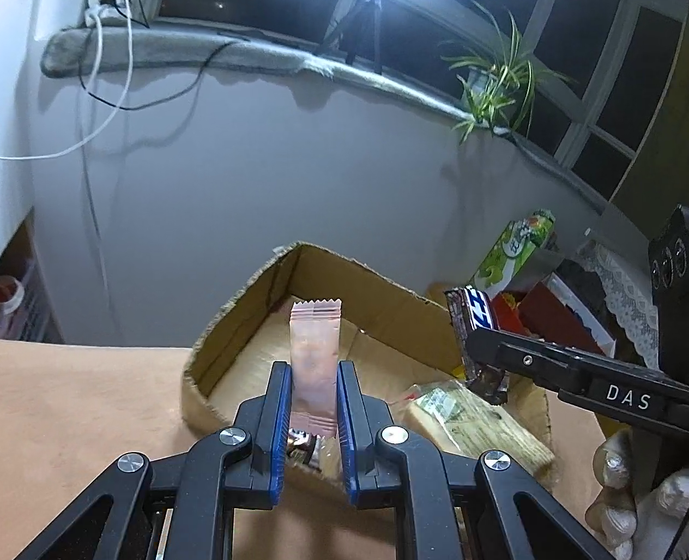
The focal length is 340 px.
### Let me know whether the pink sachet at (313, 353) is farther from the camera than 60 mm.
Yep

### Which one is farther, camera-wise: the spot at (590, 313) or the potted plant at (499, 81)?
spot at (590, 313)

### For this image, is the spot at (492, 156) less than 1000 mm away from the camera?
Yep

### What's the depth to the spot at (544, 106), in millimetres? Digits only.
1432

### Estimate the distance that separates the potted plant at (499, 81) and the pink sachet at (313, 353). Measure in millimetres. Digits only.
651

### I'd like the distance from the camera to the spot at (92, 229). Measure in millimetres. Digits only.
501

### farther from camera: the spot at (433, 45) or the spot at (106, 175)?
spot at (433, 45)

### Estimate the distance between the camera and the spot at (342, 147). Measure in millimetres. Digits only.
563

